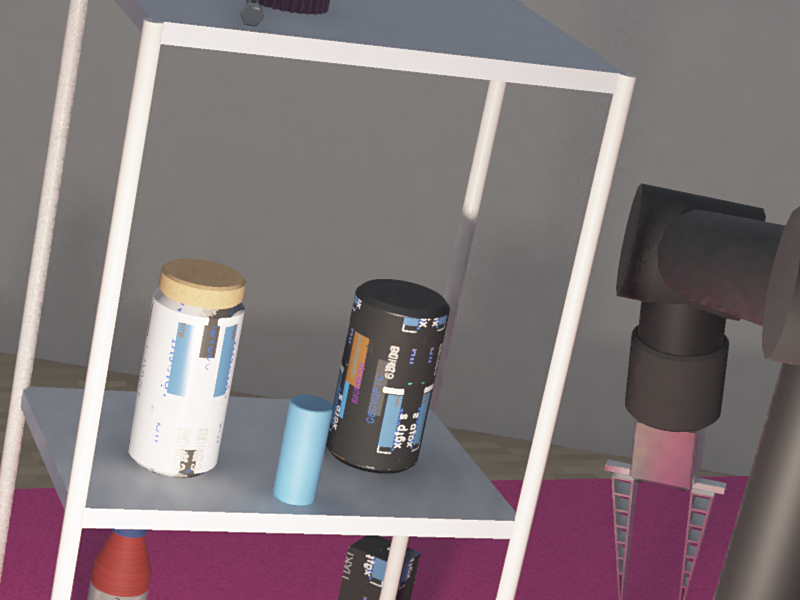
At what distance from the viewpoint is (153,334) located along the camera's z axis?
56.83 inches

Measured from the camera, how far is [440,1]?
151.7 cm

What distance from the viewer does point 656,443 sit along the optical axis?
1716mm

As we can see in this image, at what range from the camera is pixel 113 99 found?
3983 millimetres

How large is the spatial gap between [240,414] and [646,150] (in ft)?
8.352

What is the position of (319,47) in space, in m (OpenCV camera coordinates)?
(-0.048, -0.151, 1.336)

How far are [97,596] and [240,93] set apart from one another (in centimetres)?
226.1

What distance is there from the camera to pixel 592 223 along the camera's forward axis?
1437mm

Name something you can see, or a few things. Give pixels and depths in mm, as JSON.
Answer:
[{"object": "bolt", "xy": [252, 13], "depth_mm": 1330}, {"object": "cylinder", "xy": [302, 450], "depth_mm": 1451}]

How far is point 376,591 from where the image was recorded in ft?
5.837

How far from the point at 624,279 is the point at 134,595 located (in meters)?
0.489

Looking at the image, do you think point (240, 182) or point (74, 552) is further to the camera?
point (240, 182)

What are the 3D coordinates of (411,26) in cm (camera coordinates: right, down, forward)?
(0.7, -17.4, 142.2)

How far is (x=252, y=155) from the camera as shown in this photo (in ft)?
13.211

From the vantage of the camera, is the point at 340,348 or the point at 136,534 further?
the point at 340,348

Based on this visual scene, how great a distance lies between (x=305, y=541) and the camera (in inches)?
85.97

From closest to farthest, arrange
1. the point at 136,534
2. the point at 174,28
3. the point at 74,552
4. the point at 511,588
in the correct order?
the point at 174,28 → the point at 74,552 → the point at 511,588 → the point at 136,534

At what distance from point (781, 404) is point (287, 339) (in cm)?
292.8
